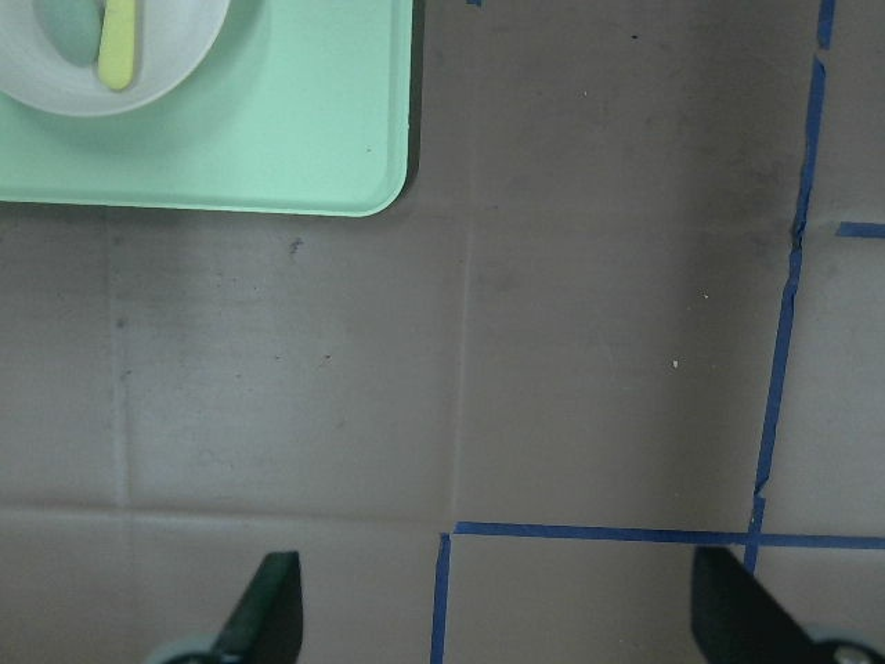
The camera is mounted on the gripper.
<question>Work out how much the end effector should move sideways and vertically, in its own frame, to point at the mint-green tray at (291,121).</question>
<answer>11.9 centimetres to the left, 17.2 centimetres up</answer>
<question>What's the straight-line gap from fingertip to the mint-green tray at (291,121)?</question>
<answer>roughly 35.8 centimetres</answer>
